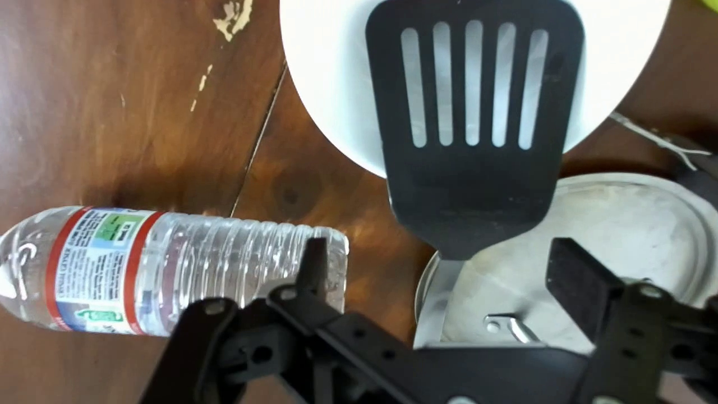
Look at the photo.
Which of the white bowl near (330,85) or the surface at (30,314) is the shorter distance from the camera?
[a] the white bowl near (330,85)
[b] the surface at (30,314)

a

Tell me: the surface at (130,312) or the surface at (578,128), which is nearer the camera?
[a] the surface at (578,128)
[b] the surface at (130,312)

a

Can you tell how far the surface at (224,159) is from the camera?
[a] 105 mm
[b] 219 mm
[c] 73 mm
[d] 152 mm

b

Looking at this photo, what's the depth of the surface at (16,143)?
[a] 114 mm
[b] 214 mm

b

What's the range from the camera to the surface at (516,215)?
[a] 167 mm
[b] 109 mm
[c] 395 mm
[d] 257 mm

a

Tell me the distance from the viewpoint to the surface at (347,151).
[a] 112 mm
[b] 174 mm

b

